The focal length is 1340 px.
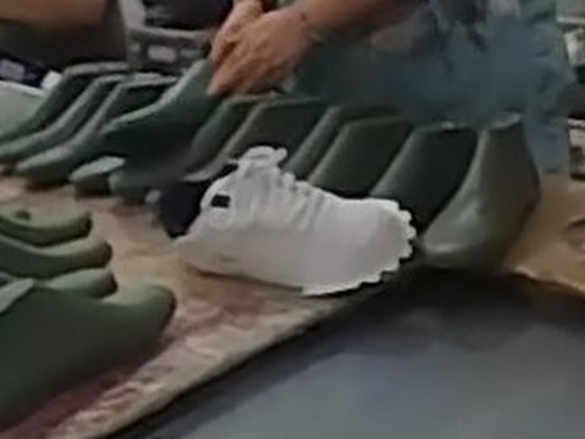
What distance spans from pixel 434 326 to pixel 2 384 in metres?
0.405

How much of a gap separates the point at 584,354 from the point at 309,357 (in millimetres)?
248

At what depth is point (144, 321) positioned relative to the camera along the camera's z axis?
48.11 inches

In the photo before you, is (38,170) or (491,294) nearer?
(491,294)

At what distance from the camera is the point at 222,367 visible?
119.6 centimetres

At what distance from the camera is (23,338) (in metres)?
1.172

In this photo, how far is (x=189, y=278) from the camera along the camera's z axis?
1407 mm

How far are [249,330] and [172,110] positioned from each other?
0.509 meters

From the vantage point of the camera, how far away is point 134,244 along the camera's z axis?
4.987 feet

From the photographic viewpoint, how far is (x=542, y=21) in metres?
1.765

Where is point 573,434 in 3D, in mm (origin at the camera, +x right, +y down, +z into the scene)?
(224, 172, 1068)

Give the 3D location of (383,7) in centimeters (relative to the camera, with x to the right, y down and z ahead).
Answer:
(11.8, -27.5, 174.1)

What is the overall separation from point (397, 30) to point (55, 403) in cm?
79.9

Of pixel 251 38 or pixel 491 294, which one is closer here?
pixel 491 294

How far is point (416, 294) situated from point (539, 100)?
1.886ft

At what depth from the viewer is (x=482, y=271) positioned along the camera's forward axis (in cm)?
130.2

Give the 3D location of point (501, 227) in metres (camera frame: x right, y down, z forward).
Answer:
(0.209, 0.008, 1.342)

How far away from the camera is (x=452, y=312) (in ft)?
4.208

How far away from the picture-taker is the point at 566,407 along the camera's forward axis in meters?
1.112

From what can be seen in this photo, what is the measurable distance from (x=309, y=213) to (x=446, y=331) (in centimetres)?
18.3
